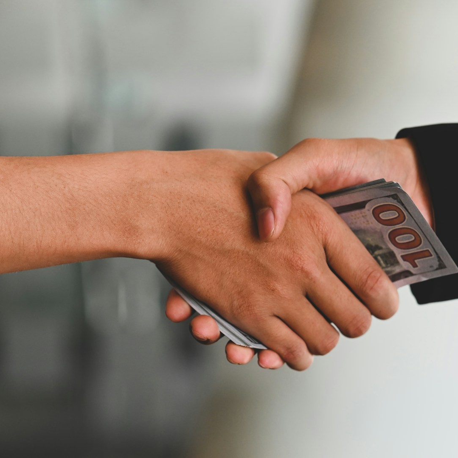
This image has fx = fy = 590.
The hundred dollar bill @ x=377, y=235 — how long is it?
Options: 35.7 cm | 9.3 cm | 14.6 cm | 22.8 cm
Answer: 14.6 cm
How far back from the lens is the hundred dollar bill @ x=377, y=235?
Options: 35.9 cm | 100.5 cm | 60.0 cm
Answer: 35.9 cm
